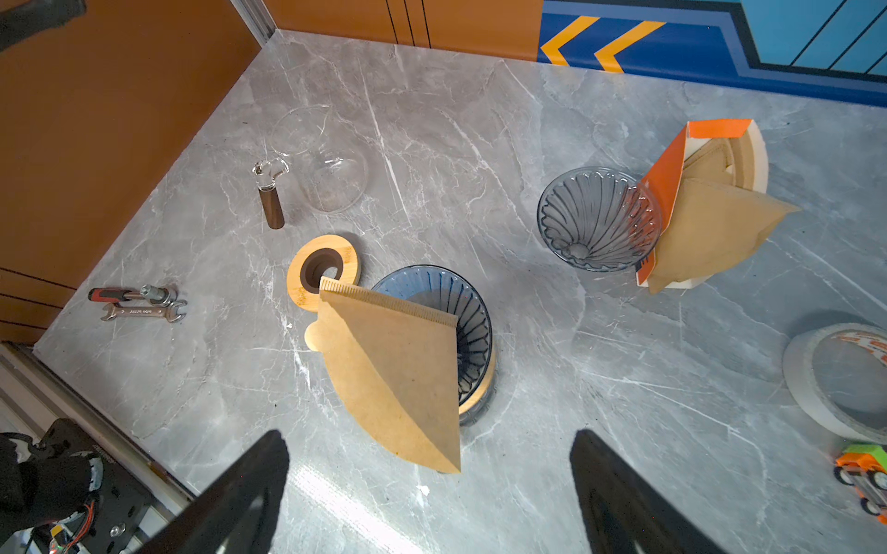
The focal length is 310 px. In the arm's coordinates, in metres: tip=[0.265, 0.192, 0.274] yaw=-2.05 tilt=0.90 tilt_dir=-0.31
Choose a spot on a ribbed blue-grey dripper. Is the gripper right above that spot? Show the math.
Ribbed blue-grey dripper: at (472, 326)
Spot straight below the gripper: (460, 432)
Gap right in the picture ≈ 0.008 m
Gap up in the picture ≈ 0.061 m
Picture right, in the arm's axes = (cos(yaw), sin(yaw)) = (cos(-2.05), sin(-2.05)) = (-0.461, -0.887)
Picture up, in the arm's axes = (-sin(yaw), cos(yaw)) = (0.887, -0.461)
Move = gap right * picture right + gap up * picture up = 0.008 * (-0.461, -0.887) + 0.061 * (0.887, -0.461) = (0.050, -0.035) m
New position = tip + move = (0.265, 0.192) + (0.050, -0.035) = (0.315, 0.157) m
Distance to move = sqrt(0.050^2 + (-0.035)^2) = 0.061 m
Lined up (within 0.02 m)? 0.061 >= 0.02, so no
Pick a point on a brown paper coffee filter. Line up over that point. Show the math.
Brown paper coffee filter: at (398, 374)
Spot straight below the gripper: (460, 432)
Gap right in the picture ≈ -0.030 m
Gap up in the picture ≈ 0.027 m
Picture right, in the arm's axes = (cos(yaw), sin(yaw)) = (cos(-2.05), sin(-2.05)) = (-0.461, -0.887)
Picture up, in the arm's axes = (-sin(yaw), cos(yaw)) = (0.887, -0.461)
Move = gap right * picture right + gap up * picture up = -0.030 * (-0.461, -0.887) + 0.027 * (0.887, -0.461) = (0.038, 0.014) m
New position = tip + move = (0.265, 0.192) + (0.038, 0.014) = (0.303, 0.206) m
Distance to move = sqrt(0.038^2 + 0.014^2) = 0.040 m
Lined up to begin with (within 0.02 m)? 0.040 >= 0.02, so no
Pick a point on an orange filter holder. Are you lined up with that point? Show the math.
Orange filter holder: at (672, 192)
Spot straight below the gripper: (460, 432)
Gap right in the picture ≈ 0.193 m
Gap up in the picture ≈ 0.181 m
Picture right, in the arm's axes = (cos(yaw), sin(yaw)) = (cos(-2.05), sin(-2.05)) = (-0.461, -0.887)
Picture up, in the arm's axes = (-sin(yaw), cos(yaw)) = (0.887, -0.461)
Move = gap right * picture right + gap up * picture up = 0.193 * (-0.461, -0.887) + 0.181 * (0.887, -0.461) = (0.072, -0.255) m
New position = tip + move = (0.265, 0.192) + (0.072, -0.255) = (0.337, -0.063) m
Distance to move = sqrt(0.072^2 + (-0.255)^2) = 0.265 m
Lined up (within 0.02 m)? 0.265 >= 0.02, so no
